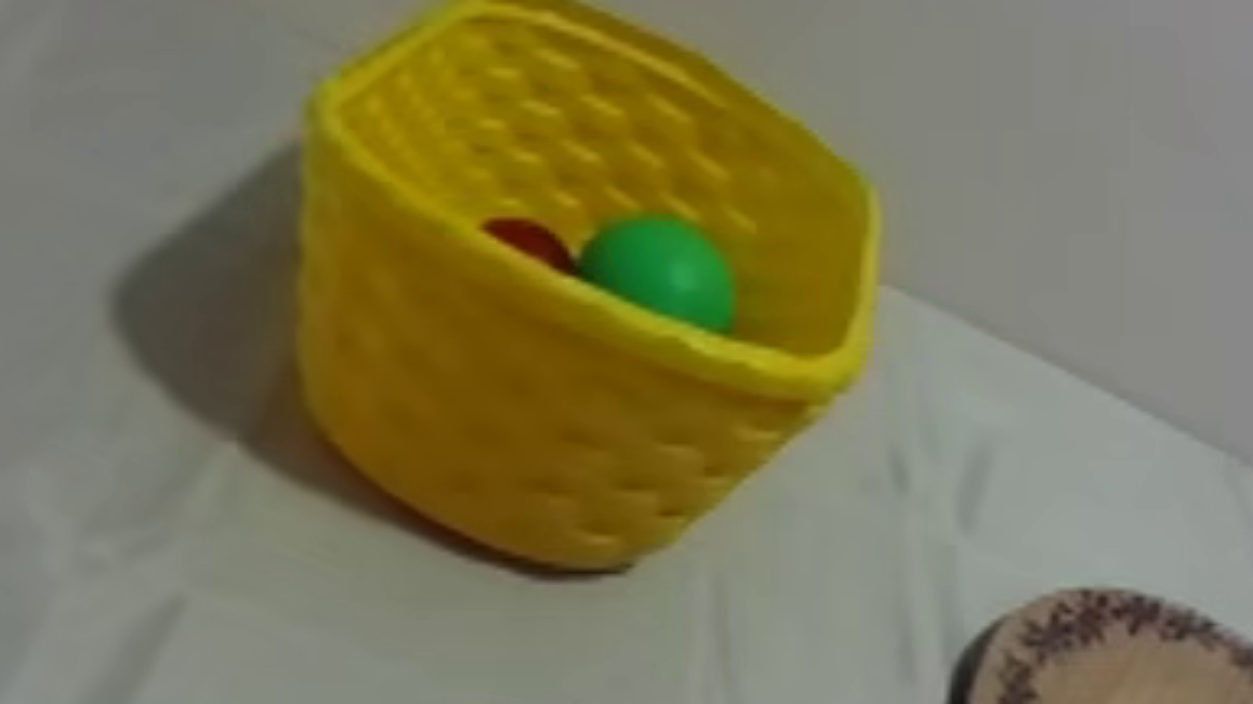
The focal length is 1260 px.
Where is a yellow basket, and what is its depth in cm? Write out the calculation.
Pixel: (537, 410)
Opposite edges: (312, 113), (784, 440)
Size in the image = √((784 - 312)² + (440 - 113)²) = 574 px
True size ≈ 17.6 cm
Depth = focal length × true size / size in the image = 1260 × 17.6 / 574 = 38.6 cm
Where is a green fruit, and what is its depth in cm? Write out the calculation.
Pixel: (650, 261)
Opposite edges: (593, 238), (733, 290)
Size in the image = √((733 - 593)² + (290 - 238)²) = 149 px
True size ≈ 6.0 cm
Depth = focal length × true size / size in the image = 1260 × 6.0 / 149 = 50.7 cm
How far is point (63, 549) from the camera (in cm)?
36.4
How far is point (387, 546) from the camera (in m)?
0.413
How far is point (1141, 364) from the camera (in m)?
0.705
